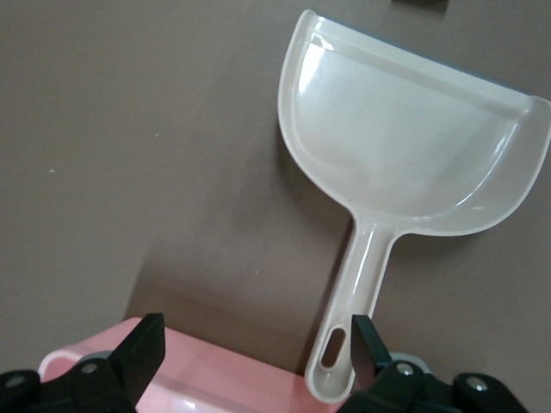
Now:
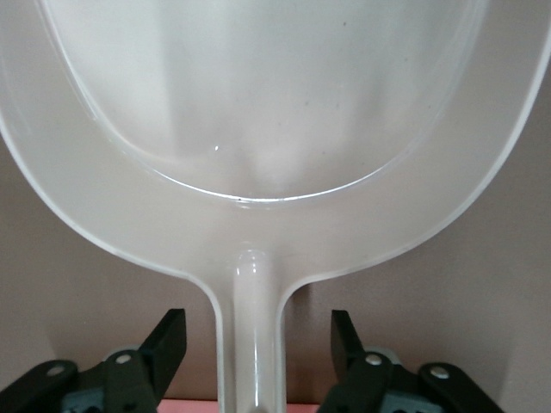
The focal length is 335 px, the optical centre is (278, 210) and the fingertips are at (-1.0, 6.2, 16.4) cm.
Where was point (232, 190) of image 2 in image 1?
[347, 192]
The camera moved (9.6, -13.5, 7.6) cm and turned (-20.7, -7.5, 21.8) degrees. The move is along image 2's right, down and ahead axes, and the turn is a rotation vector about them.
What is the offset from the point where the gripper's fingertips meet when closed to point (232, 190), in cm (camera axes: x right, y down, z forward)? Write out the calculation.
Match in image 1: (347, 192)
Lens distortion: small
With the camera's turn undone = (347, 192) rotated by (20.7, 7.5, -21.8) degrees = (365, 24)
Shift in y = 24 − 190 = -166 px
Pixels from centre = 24 − 210 = -186 px
Depth = (focal length × move down − pixels from centre × move ahead) / shift = (335 × (-13.5) − (-186) × 7.6) / (-166) = (-4522.5 − (-1413.6)) / (-166) = -3108.9 / (-166) = 18.7 cm
Right of the camera = (x − centre x) × depth / focal length = (232 − 278) × 18.7 / 335 = -2.6 cm
Down from the camera = (y − centre y) × depth / focal length = (190 − 210) × 18.7 / 335 = -1.1 cm
From the fingertips = (right, down, depth) − fingertips = (-2.6, -1.1, 18.7) − (-1.0, 6.2, 16.4) = (-1.6, -7.3, 2.3) cm
Between the fingers? no
